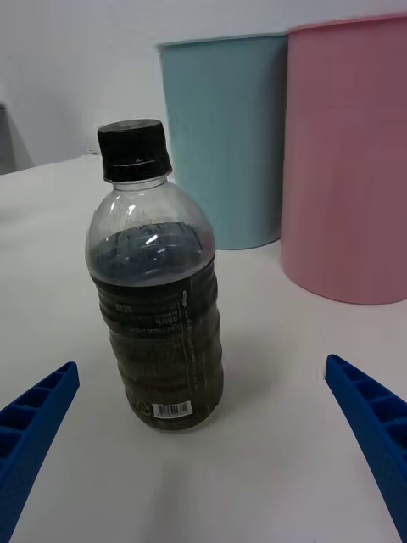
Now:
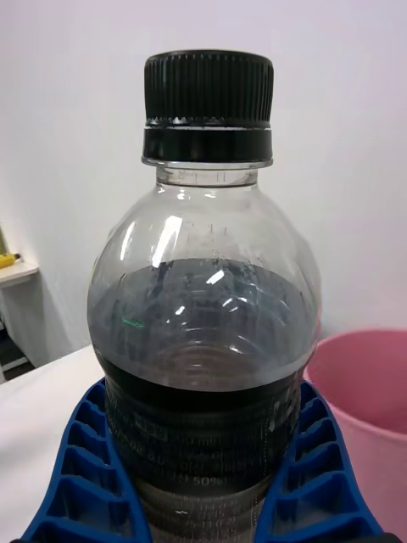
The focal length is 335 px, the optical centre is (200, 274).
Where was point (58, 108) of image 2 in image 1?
out of view
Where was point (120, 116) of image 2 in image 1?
out of view
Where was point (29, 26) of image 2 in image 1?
out of view
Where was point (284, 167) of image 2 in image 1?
out of view
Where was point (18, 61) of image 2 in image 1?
out of view
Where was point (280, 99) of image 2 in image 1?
out of view
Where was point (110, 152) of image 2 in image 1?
out of view
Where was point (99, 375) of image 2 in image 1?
[72, 177]
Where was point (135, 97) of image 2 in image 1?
out of view
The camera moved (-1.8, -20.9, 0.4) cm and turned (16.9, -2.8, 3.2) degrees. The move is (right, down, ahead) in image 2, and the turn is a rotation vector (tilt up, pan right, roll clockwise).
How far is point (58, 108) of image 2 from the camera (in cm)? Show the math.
Same point in image 1: out of view, so can't triangulate
Estimated depth ~ 82.7 cm
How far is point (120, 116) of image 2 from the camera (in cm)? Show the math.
Same point in image 1: out of view, so can't triangulate
Estimated depth ~ 64.6 cm
